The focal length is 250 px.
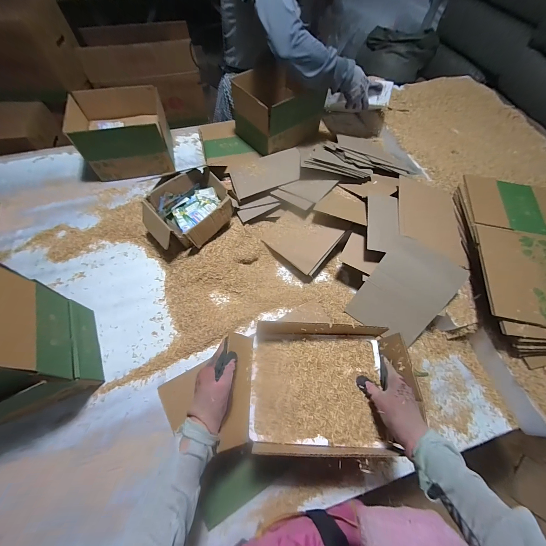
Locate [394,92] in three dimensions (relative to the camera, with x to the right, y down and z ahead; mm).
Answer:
(495, -734, 1025)

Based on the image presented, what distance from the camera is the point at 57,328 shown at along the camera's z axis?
0.50 meters

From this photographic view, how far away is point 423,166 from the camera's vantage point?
850 mm

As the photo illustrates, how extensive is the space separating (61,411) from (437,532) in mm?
695

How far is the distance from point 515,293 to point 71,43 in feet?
6.34

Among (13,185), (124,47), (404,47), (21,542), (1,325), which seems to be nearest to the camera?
(1,325)

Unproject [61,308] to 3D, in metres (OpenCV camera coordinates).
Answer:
(-0.450, 0.076, 0.536)

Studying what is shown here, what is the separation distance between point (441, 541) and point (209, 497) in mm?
432

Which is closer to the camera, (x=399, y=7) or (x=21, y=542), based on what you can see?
(x=21, y=542)

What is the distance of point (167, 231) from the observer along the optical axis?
0.62 metres

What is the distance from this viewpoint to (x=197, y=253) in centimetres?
69.5

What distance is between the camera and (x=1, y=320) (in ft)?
1.27

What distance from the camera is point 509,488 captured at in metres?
1.11

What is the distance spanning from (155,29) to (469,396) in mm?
2072

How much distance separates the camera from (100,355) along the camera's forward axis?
60.4cm

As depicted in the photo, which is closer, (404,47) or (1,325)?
(1,325)

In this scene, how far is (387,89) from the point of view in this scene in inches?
33.42

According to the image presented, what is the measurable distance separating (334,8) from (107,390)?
2930 millimetres

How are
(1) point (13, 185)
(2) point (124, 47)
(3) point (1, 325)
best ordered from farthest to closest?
(2) point (124, 47), (1) point (13, 185), (3) point (1, 325)

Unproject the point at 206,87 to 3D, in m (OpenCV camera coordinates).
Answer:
(-0.574, -1.598, 2.165)

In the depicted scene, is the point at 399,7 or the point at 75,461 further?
the point at 399,7

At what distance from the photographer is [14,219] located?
76.9cm

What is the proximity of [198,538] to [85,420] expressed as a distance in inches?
12.97
